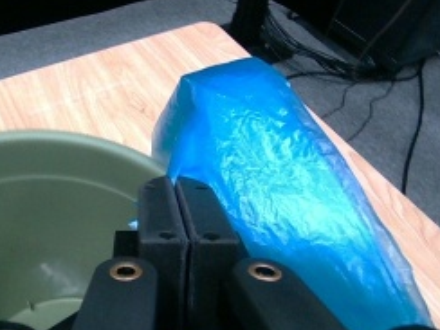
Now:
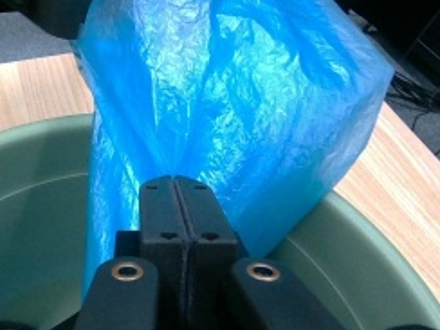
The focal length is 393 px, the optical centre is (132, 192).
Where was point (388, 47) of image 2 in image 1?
[310, 30]
